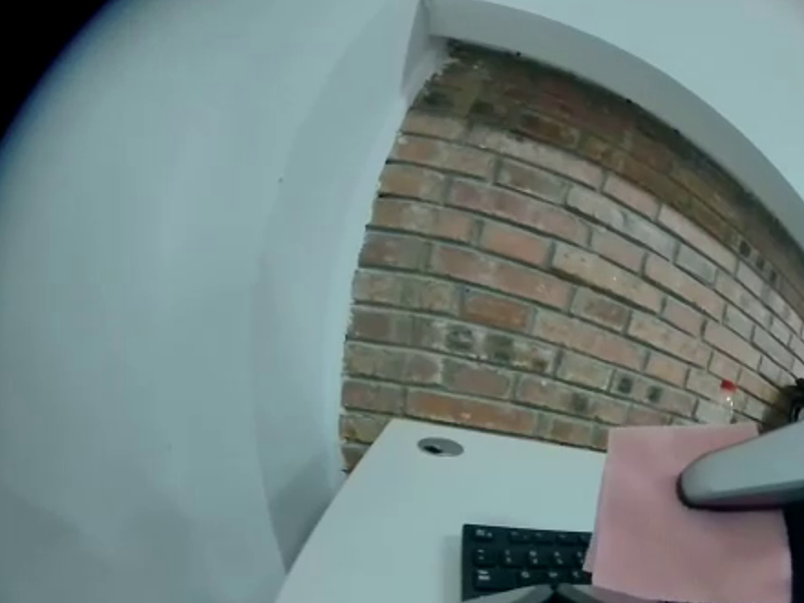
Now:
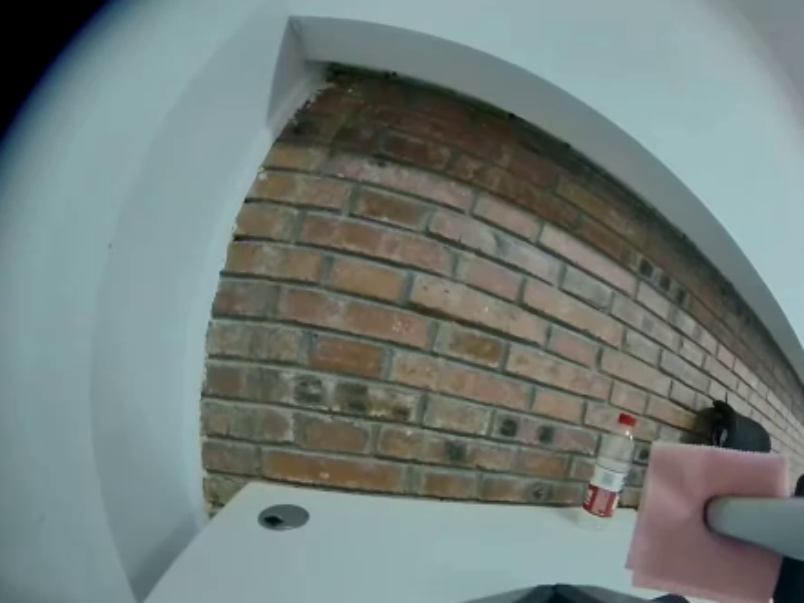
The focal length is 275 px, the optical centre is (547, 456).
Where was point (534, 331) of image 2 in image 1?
[652, 301]
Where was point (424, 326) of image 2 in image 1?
[564, 289]
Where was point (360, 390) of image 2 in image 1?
[506, 342]
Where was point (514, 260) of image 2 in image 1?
[638, 236]
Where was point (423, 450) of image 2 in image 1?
[553, 399]
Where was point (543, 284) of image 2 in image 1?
[661, 259]
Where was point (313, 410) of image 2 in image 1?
[462, 357]
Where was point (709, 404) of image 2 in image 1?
[792, 382]
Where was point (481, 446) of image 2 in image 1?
[601, 400]
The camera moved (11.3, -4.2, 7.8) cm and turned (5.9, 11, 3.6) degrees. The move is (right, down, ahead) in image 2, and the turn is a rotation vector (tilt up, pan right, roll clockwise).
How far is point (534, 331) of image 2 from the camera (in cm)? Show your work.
In image 1: (652, 301)
Lens distortion: too large to triangulate
Depth by eye ~ 46.1 cm
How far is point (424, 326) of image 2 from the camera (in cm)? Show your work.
In image 1: (564, 289)
Lens distortion: too large to triangulate
Depth by eye ~ 37.7 cm
